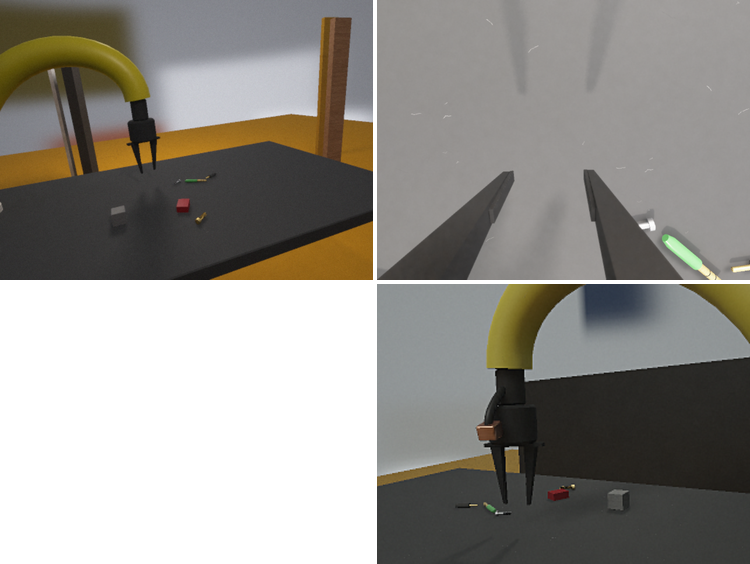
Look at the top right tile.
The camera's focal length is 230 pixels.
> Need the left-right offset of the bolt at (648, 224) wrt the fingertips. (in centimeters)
7.4 centimeters to the right
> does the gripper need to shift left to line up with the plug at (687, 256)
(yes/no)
no
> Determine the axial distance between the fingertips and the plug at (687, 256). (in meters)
0.034 meters
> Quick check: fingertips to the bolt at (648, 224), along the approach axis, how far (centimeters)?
3.7 centimeters
